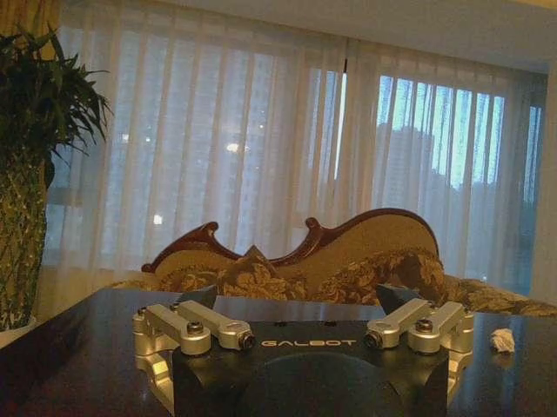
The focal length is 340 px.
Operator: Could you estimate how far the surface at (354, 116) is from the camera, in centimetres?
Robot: 261.2 centimetres
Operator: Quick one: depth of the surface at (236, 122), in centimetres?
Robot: 244.2 centimetres
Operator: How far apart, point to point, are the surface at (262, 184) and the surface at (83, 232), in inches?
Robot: 49.4 inches
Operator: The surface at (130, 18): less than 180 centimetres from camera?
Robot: no
